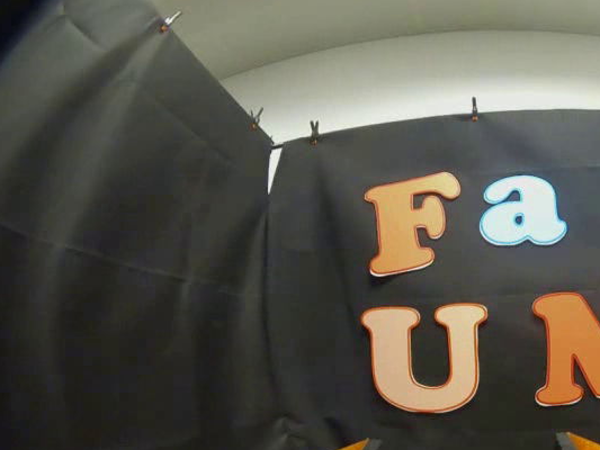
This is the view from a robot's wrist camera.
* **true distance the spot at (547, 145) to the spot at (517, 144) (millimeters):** 95
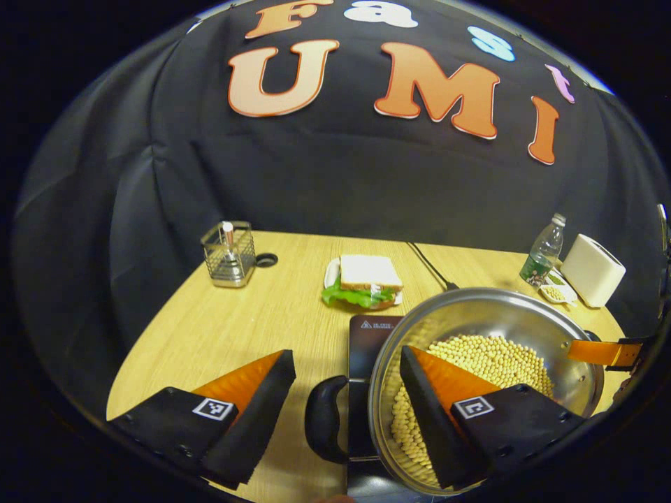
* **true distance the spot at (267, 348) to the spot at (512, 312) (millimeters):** 328
